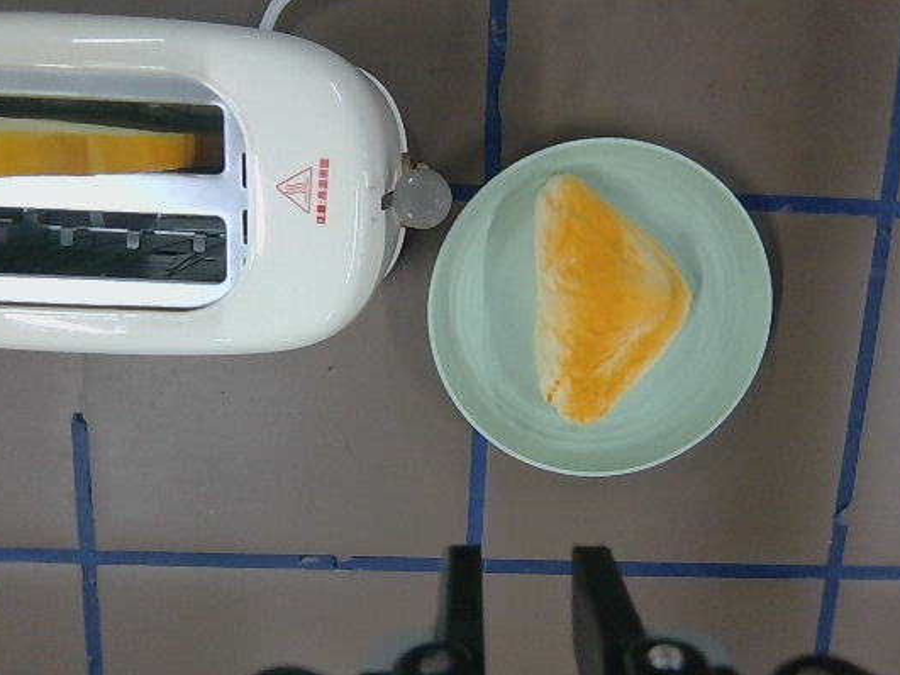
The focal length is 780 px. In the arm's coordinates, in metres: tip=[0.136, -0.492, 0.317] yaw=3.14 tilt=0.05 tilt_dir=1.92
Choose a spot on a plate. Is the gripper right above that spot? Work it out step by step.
Plate: at (482, 309)
Going straight down, the gripper lands at: (479, 334)
Offset right in the image ≈ 0.002 m
Offset up in the image ≈ 0.015 m
Image right, in the arm's axes = (cos(yaw), sin(yaw)) = (cos(3.14), sin(3.14)) = (-1.000, 0.002)
Image up, in the arm's axes = (-sin(yaw), cos(yaw)) = (-0.002, -1.000)
Move = offset right × image right + offset up × image up = 0.002 × (-1.000, 0.002) + 0.015 × (-0.002, -1.000) = (-0.002, -0.015) m
New position = tip + move = (0.136, -0.492) + (-0.002, -0.015) = (0.134, -0.507) m
Length of the move = √((-0.002)² + (-0.015)²) = 0.015 m
Lined up (within 0.02 m)? 0.015 < 0.02, so yes
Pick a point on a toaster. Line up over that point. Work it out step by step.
Toaster: at (146, 184)
Going straight down, the gripper lands at: (479, 334)
Offset right in the image ≈ -0.132 m
Offset up in the image ≈ 0.089 m
Image right, in the arm's axes = (cos(yaw), sin(yaw)) = (cos(3.14), sin(3.14)) = (-1.000, 0.002)
Image up, in the arm's axes = (-sin(yaw), cos(yaw)) = (-0.002, -1.000)
Move = offset right × image right + offset up × image up = -0.132 × (-1.000, 0.002) + 0.089 × (-0.002, -1.000) = (0.132, -0.089) m
New position = tip + move = (0.136, -0.492) + (0.132, -0.089) = (0.268, -0.581) m
Length of the move = √(0.132² + (-0.089)²) = 0.159 m
Lined up already (within 0.02 m)? 0.159 ≥ 0.02, so no
